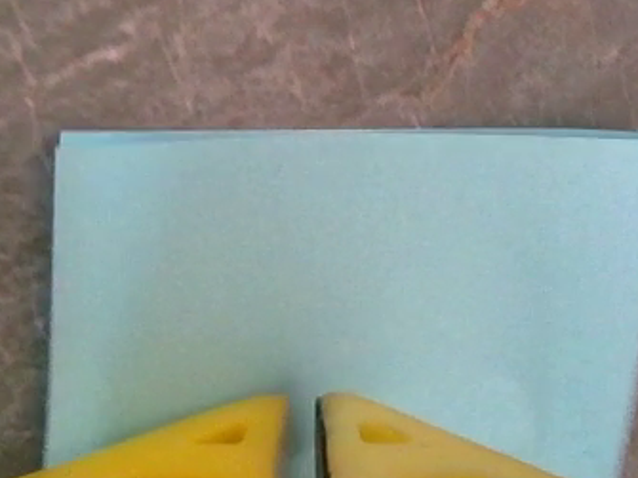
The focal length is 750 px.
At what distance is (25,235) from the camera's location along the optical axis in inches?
2.78

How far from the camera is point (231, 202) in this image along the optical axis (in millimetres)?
82

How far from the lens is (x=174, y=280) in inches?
3.16

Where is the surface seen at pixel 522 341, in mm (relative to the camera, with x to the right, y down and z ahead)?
(31, 15, 118)

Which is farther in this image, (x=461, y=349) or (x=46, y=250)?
(x=461, y=349)

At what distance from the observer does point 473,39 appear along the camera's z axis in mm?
96

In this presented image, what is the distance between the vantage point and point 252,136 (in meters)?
0.08

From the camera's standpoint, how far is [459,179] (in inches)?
3.95

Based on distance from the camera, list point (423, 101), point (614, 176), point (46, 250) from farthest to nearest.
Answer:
point (614, 176) > point (423, 101) > point (46, 250)

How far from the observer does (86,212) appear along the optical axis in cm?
7.3

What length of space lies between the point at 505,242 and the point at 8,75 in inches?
2.82

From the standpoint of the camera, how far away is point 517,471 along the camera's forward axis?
7.4cm

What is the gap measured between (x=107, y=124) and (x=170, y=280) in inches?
0.72

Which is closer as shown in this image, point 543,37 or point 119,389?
point 119,389

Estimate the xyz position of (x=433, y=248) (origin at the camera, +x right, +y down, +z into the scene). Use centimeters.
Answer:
(1.5, 0.1, 10.1)

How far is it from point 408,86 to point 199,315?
0.04 m

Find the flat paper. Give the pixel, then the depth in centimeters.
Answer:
(368, 269), 9.6 centimeters

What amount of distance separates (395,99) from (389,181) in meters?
0.01
